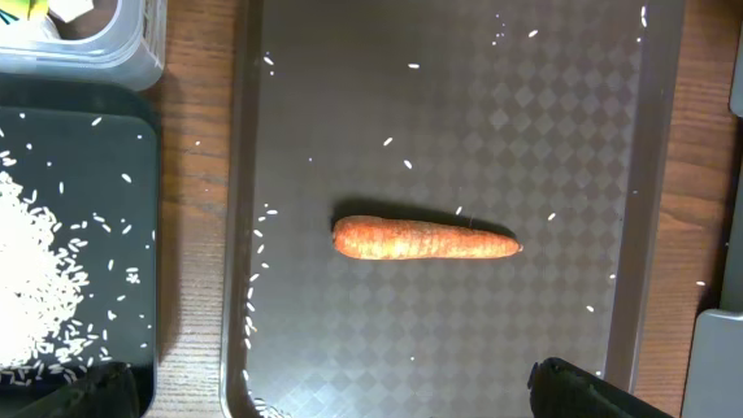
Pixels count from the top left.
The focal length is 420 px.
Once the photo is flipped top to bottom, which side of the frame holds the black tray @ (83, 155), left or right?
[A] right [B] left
B

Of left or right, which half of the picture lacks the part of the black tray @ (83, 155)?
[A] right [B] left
A

